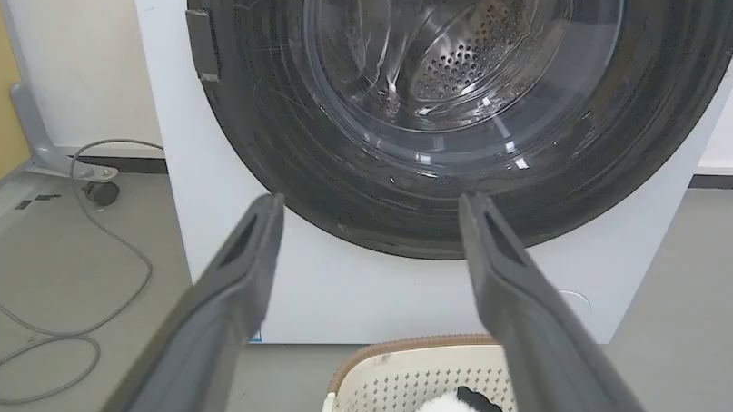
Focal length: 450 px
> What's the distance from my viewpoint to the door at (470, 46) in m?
0.474 m.
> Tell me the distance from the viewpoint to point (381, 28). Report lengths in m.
0.459 m.
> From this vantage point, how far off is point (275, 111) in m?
0.437 m.
